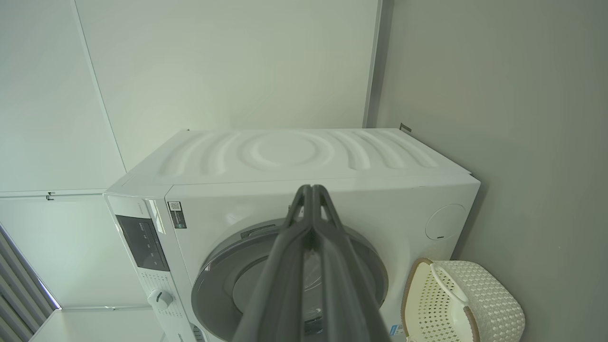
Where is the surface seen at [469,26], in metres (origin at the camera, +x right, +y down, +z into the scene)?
(0.394, -0.340, 0.535)

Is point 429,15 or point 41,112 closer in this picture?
point 429,15

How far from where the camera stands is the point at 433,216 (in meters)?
0.52

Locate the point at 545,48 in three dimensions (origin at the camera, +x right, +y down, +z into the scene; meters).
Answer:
(0.417, -0.208, 0.375)

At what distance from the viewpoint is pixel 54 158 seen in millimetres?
887

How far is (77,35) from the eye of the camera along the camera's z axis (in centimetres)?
72.8

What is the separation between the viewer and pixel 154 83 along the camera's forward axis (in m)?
0.83

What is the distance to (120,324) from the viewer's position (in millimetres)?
1164

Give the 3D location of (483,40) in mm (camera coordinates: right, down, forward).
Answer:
(400, -286, 499)

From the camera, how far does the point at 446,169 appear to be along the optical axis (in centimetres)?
50.1

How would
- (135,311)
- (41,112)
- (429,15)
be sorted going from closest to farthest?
(429,15), (41,112), (135,311)

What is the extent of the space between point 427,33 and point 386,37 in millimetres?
258

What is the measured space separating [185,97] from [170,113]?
88mm

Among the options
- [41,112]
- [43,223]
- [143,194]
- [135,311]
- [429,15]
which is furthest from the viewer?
[135,311]

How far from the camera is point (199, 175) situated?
44.9 cm

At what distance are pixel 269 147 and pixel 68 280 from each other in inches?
55.85

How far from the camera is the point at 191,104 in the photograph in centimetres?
88.7

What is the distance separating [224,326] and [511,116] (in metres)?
0.74

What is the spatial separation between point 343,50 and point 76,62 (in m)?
0.94

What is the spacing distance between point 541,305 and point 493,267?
0.10 meters

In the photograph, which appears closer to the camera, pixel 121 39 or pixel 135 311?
pixel 121 39

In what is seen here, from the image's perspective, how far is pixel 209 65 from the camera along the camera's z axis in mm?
834
